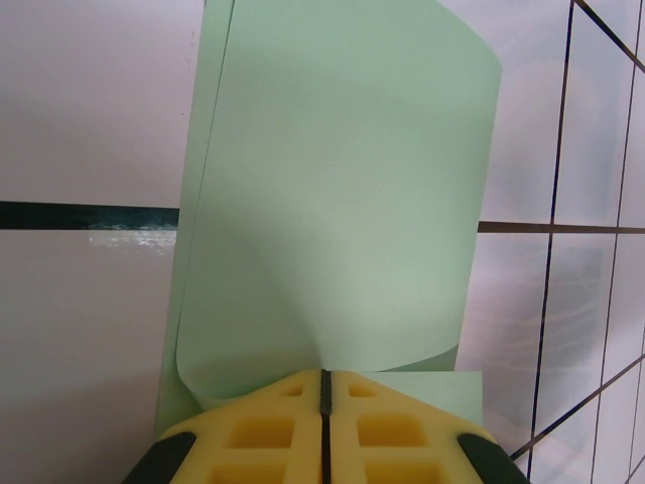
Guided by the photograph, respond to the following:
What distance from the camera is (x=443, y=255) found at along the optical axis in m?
0.125

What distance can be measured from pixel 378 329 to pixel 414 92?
0.215 ft

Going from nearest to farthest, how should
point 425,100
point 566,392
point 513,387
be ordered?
point 425,100
point 513,387
point 566,392

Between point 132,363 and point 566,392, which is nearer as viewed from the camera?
point 132,363

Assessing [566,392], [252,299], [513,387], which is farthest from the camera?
[566,392]

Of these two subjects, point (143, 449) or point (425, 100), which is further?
point (425, 100)

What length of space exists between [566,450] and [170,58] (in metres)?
0.263

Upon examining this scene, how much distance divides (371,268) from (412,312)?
0.023 meters

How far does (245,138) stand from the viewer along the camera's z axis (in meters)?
0.078

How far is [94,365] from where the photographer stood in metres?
0.065

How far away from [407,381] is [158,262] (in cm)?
8.1

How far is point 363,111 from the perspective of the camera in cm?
9.8

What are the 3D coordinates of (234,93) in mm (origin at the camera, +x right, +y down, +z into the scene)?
(-17, -29, 76)

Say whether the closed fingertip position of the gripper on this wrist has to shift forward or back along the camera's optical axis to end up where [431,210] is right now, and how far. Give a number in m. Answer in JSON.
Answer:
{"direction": "forward", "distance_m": 0.025}

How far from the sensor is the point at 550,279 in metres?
0.182

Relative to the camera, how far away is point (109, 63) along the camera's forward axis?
0.204 feet

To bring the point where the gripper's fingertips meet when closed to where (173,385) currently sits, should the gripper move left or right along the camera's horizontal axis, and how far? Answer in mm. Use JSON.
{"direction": "left", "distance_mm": 29}

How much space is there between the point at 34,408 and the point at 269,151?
5.9 centimetres

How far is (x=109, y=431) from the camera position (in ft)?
0.221

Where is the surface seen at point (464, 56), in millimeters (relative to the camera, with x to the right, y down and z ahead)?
(44, -58, 122)

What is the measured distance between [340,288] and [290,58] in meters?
0.053

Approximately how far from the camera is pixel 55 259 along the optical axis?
2.37 inches

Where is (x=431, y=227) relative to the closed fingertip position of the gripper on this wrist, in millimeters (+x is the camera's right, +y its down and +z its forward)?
(32, -39, 26)

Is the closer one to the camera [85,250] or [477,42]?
[85,250]

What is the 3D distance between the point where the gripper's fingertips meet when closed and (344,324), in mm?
16

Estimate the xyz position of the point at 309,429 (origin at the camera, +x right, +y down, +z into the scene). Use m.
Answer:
(-0.002, 0.031, 0.066)

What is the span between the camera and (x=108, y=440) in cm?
6.7
